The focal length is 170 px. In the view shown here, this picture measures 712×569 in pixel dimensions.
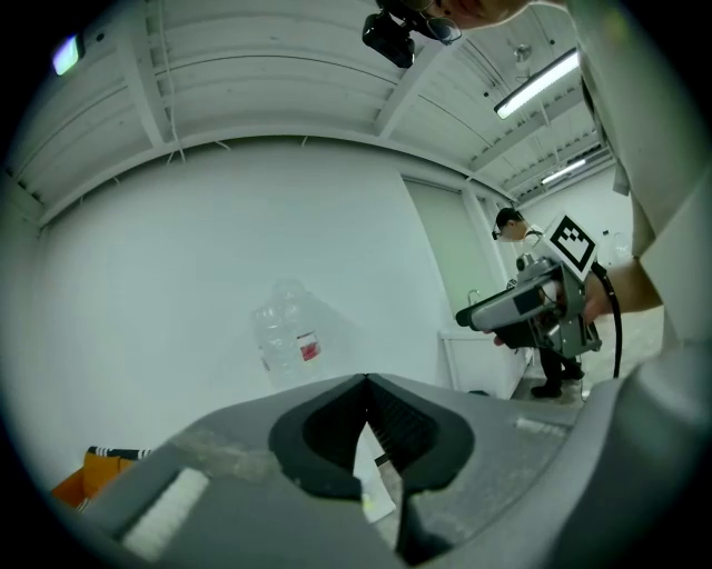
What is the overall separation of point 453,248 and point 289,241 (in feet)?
5.767

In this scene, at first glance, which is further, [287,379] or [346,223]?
[346,223]

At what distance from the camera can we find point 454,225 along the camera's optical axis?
195.3 centimetres

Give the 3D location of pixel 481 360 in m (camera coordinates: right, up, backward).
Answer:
(0.969, -0.585, -1.091)

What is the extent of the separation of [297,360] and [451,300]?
61.08 inches

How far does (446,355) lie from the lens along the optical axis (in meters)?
1.333

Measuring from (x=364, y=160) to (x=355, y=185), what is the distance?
1.340ft

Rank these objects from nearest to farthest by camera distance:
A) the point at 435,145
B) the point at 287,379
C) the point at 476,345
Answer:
1. the point at 287,379
2. the point at 476,345
3. the point at 435,145

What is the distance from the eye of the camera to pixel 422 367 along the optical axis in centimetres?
121.4

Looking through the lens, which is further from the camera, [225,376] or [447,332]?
[447,332]

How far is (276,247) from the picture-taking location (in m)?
1.004

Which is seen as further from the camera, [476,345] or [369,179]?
[369,179]

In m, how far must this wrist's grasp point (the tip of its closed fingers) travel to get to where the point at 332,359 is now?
0.977

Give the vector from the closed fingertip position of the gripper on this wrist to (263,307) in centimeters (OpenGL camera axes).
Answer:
(-37.6, -2.6, -48.7)

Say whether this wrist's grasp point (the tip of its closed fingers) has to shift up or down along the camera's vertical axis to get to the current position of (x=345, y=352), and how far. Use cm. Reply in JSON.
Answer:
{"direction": "down", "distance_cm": 36.8}

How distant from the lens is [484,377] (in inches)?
42.74

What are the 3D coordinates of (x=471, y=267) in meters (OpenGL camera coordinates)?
(1.413, 0.245, -1.871)

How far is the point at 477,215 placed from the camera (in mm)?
2077

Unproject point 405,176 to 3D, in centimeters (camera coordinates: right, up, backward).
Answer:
(55.6, 131.0, -173.7)

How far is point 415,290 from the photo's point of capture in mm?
1335

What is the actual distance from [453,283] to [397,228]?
0.866 metres

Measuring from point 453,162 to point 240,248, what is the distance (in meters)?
2.571

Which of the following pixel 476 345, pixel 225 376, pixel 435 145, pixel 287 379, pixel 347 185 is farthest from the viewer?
pixel 435 145

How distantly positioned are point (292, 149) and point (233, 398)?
1937 millimetres

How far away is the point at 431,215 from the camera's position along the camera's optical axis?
179.0 centimetres

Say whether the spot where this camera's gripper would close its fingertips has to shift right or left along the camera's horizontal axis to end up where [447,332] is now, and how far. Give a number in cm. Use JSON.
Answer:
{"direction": "right", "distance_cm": 74.3}

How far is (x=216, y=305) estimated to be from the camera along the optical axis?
31.81 inches
